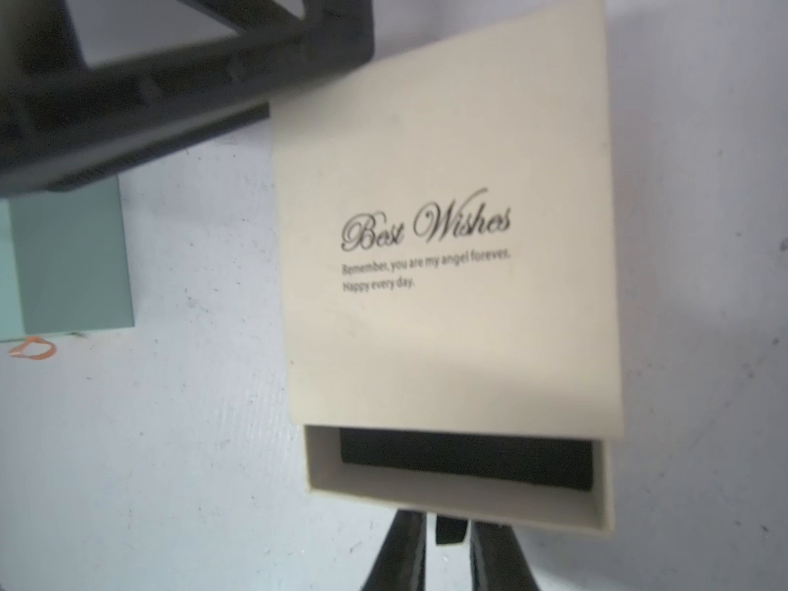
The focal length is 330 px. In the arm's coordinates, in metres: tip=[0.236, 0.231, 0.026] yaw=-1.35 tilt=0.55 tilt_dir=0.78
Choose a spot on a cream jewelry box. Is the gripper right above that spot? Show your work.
Cream jewelry box: pixel (443, 229)
Going straight down, the gripper lands at: (439, 468)
Error right in the picture ≈ 0.009 m
Error up in the picture ≈ 0.066 m
Picture right, in the arm's axes = (cos(yaw), sin(yaw)) = (cos(-1.35), sin(-1.35)) = (0.219, -0.976)
Picture up, in the arm's axes = (-sin(yaw), cos(yaw)) = (0.976, 0.219)
Move = error right × picture right + error up × picture up = 0.009 × (0.219, -0.976) + 0.066 × (0.976, 0.219) = (0.066, 0.006) m
Goal = tip + move = (0.236, 0.231) + (0.066, 0.006) = (0.302, 0.237) m
Distance to move = √(0.066² + 0.006²) = 0.066 m
Lined up (within 0.02 m)? 0.066 ≥ 0.02, so no
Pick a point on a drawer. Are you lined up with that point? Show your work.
Drawer: pixel (443, 499)
Going straight down, the gripper lands at: (439, 468)
Error right in the picture ≈ 0.008 m
Error up in the picture ≈ 0.006 m (measured parallel to the ground, though from here the point appears below the landing spot)
Picture right, in the arm's axes = (cos(yaw), sin(yaw)) = (cos(-1.35), sin(-1.35)) = (0.219, -0.976)
Picture up, in the arm's axes = (-sin(yaw), cos(yaw)) = (0.976, 0.219)
Move = error right × picture right + error up × picture up = 0.008 × (0.219, -0.976) + 0.006 × (0.976, 0.219) = (0.008, -0.006) m
Goal = tip + move = (0.236, 0.231) + (0.008, -0.006) = (0.244, 0.225) m
Distance to move = √(0.008² + (-0.006)²) = 0.010 m
Lined up (within 0.02 m)? 0.010 < 0.02, so yes
